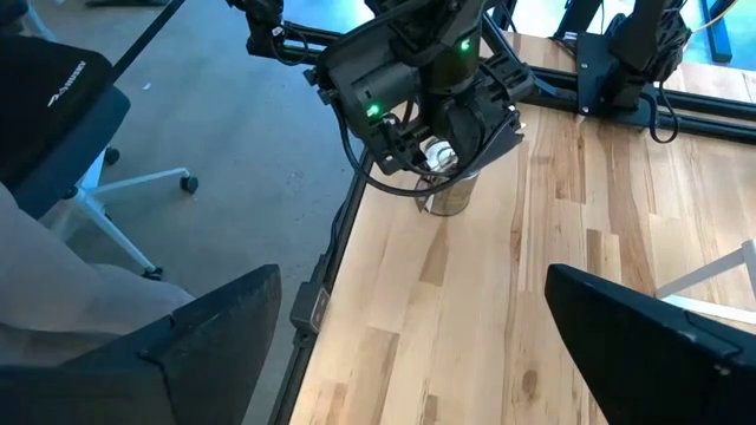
Prompt: So is the squat silver cylinder left of the fingers, or right of them?
Response: right

